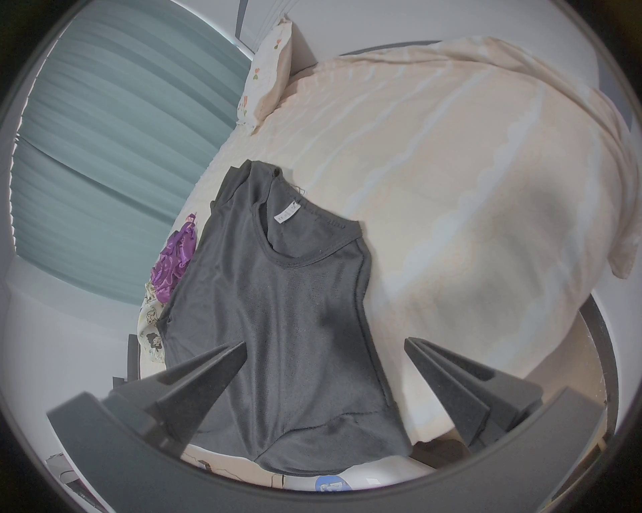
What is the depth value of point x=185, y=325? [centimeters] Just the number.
31.1
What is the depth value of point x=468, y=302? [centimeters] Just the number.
7.9
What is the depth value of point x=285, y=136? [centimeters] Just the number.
31.5
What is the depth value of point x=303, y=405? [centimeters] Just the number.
10.5
